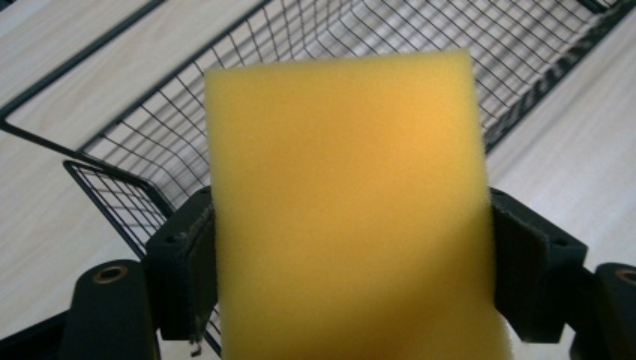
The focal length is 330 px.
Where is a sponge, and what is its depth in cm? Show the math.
Pixel: (345, 203)
Opposite edges: (216, 224), (490, 204)
Size in the image = √((490 - 216)² + (224 - 204)²) = 275 px
Actual size ≈ 6.4 cm
Distance from the camera = focal length · actual size / size in the image = 330 · 6.4 / 275 = 7.7 cm
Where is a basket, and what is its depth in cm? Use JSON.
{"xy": [527, 68], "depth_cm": 25.6}
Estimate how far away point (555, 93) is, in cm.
25.3
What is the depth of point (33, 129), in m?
0.25
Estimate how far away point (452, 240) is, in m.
0.07
